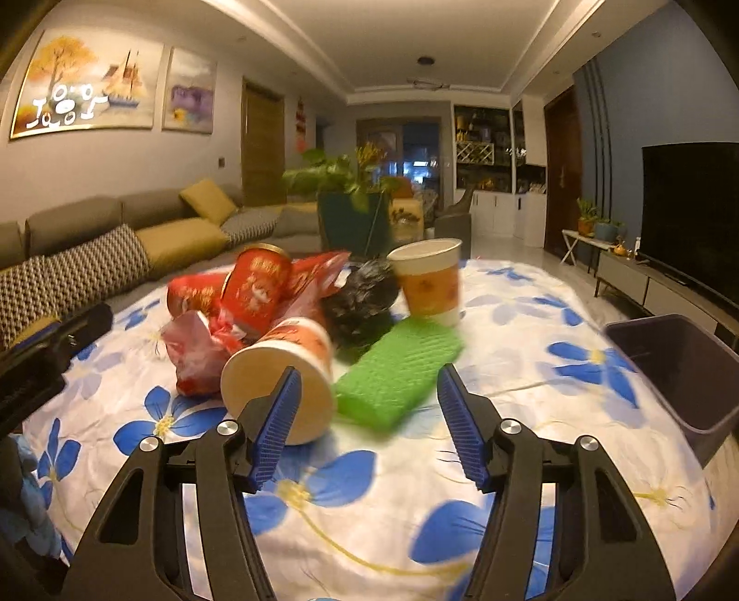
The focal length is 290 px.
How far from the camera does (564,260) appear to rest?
2.73m

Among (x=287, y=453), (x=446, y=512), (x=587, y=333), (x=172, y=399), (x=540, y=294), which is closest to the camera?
(x=446, y=512)

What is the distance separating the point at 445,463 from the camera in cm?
13.9

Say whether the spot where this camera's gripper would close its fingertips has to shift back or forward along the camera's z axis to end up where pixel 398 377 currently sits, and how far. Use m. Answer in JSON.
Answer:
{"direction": "forward", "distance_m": 0.060}

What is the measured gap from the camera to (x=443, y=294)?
253 mm

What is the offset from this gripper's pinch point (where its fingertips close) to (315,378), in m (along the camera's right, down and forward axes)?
(-0.030, 0.003, 0.019)

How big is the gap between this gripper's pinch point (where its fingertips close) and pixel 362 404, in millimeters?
50

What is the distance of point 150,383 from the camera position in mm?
199

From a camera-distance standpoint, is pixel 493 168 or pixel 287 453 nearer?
pixel 287 453

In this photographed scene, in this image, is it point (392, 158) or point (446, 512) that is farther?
point (392, 158)

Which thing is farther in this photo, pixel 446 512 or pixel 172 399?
pixel 172 399

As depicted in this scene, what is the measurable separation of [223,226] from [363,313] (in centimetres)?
185.3

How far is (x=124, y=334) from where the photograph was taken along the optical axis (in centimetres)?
25.5

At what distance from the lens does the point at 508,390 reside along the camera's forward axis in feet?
0.57

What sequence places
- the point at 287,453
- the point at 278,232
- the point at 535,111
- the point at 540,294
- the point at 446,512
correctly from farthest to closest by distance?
1. the point at 535,111
2. the point at 278,232
3. the point at 540,294
4. the point at 287,453
5. the point at 446,512

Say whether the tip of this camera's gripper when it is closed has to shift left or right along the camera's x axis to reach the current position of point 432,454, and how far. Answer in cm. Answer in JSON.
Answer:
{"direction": "right", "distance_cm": 3.5}

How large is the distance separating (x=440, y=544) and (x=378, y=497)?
0.04 meters

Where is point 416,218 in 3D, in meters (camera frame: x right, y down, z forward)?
(0.177, -0.323, 1.037)

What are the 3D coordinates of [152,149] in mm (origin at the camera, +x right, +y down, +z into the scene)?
(-1506, -1077, 1334)

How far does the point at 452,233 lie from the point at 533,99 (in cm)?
325.6

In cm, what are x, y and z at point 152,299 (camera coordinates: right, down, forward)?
(-35.4, -0.7, 36.9)

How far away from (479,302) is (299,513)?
27.6 centimetres

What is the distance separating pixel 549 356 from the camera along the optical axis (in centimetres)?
19.6

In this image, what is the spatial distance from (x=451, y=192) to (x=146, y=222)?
4.39m

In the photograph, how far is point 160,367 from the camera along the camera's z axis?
0.727 feet

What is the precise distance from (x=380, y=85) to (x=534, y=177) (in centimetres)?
283.9

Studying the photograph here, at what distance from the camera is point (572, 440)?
12.4 cm
